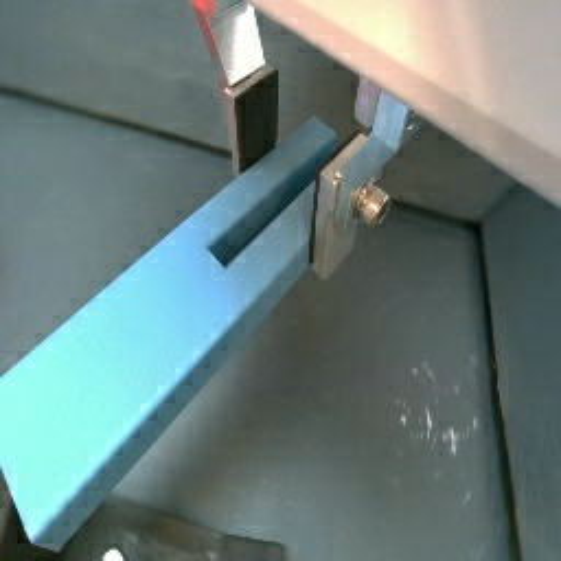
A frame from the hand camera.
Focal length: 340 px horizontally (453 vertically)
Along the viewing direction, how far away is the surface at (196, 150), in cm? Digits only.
30
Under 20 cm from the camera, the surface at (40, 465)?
Yes
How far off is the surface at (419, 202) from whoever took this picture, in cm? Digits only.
28
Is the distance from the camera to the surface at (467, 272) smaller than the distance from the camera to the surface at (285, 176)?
No
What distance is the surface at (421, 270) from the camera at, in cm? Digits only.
26
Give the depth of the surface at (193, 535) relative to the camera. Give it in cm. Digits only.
17
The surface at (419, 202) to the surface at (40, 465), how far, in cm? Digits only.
27
